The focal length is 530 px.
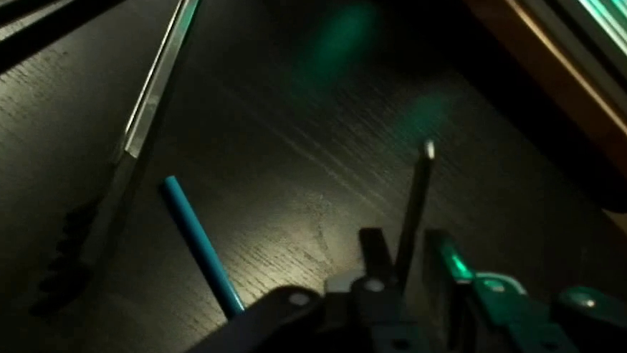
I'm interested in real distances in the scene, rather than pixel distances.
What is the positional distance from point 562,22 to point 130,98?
40.2 centimetres

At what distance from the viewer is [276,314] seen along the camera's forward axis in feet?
0.368

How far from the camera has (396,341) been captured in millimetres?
96

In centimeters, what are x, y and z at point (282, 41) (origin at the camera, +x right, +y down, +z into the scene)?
(-2.2, -9.5, 37.7)

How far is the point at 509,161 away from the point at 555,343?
0.403 metres

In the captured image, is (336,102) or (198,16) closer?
(198,16)

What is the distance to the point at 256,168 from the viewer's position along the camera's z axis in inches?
12.44

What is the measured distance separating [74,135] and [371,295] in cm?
19.9

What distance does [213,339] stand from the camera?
0.104m

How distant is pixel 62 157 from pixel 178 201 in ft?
0.193

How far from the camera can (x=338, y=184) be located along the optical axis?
13.69 inches

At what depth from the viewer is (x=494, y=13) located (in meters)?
0.495

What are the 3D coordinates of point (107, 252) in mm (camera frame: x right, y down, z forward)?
(-98, 36, 247)

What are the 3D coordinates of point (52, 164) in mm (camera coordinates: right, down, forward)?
(-124, -6, 250)

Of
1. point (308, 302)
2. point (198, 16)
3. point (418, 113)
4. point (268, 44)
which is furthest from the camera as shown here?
point (418, 113)

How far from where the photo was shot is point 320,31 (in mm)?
405

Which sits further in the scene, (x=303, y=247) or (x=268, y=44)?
(x=268, y=44)

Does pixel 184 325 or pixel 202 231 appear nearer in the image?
pixel 184 325

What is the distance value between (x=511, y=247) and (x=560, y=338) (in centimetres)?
34.6

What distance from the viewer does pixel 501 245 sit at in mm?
418

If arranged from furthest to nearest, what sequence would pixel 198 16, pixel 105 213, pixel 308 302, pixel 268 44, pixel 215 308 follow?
pixel 268 44, pixel 198 16, pixel 215 308, pixel 105 213, pixel 308 302

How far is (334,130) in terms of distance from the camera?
0.368 m

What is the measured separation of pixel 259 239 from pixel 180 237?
0.045m
